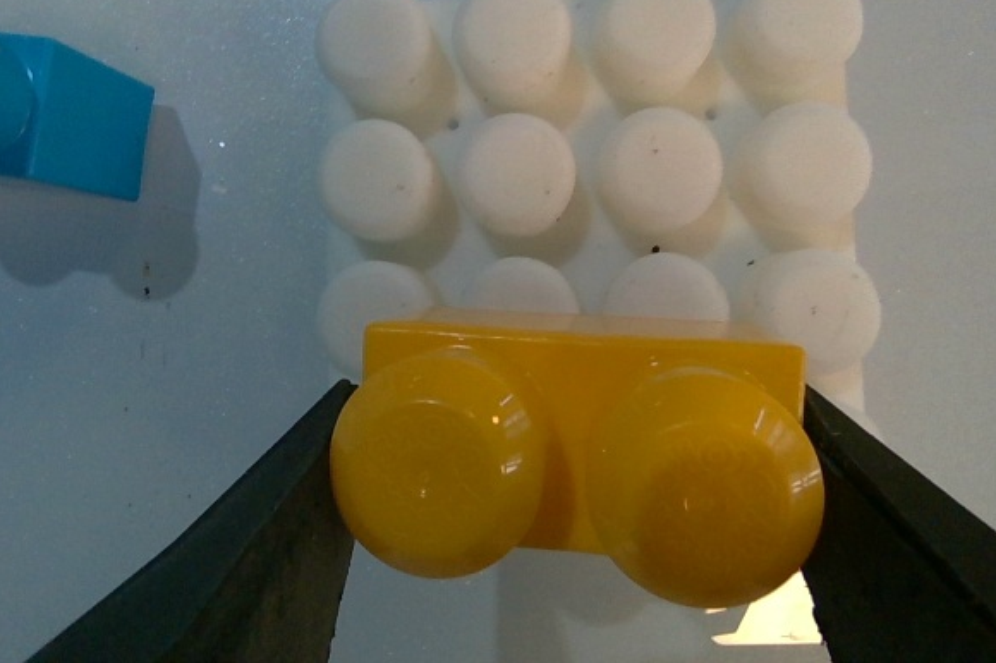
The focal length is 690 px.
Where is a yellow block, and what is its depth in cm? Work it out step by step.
Position in the image: (646, 444)
Edge pixels: (334, 438), (817, 472)
Size in the image = sqrt((817 - 334)^2 + (472 - 438)^2) = 484 px
True size ≈ 5.5 cm
Distance = focal length * true size / size in the image = 690 * 5.5 / 484 = 7.8 cm
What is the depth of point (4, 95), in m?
0.133
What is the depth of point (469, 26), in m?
0.150
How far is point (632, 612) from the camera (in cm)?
16.0
